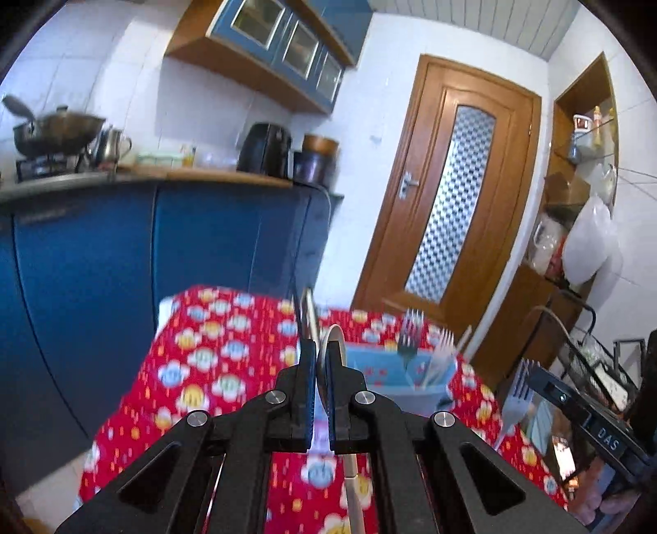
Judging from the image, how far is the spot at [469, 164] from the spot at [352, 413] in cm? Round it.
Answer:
162
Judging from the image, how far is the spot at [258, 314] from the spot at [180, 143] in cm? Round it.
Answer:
100
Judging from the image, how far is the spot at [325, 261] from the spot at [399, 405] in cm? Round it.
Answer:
156
